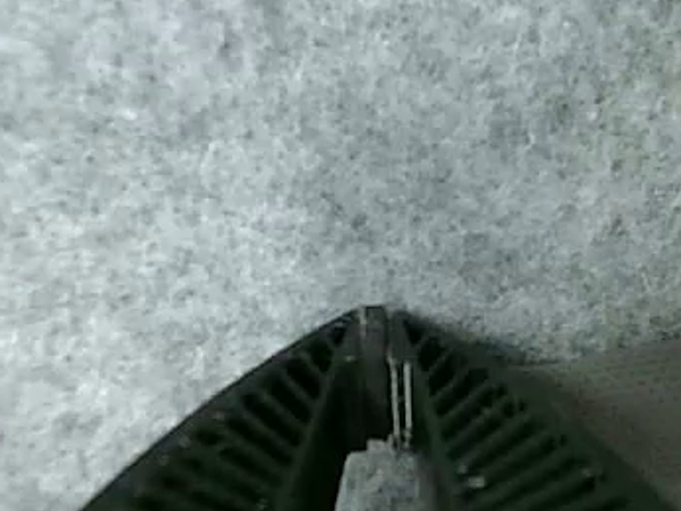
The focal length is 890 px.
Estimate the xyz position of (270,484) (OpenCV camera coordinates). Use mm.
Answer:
(-7, 24, 97)

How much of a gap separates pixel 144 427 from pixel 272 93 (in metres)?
0.051

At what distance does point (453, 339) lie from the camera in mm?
120

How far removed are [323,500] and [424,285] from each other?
3.4cm

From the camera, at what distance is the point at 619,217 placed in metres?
0.127

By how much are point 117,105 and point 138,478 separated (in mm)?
50

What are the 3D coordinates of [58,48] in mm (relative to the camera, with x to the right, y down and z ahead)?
(-36, -27, 118)

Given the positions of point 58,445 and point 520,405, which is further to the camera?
point 58,445

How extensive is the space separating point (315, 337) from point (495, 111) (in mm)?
40

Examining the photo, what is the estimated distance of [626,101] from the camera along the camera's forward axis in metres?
0.123

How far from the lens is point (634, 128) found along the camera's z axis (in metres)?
0.124

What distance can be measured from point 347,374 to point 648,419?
46 millimetres

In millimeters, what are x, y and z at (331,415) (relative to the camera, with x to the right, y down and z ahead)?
(-1, 19, 112)

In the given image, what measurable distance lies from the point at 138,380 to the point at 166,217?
2.4 cm

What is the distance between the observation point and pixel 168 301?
0.418 ft

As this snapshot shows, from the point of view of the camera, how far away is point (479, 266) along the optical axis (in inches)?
5.04

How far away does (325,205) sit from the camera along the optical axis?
125mm

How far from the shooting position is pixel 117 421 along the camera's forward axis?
0.432 ft

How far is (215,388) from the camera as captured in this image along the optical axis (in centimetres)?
13.1
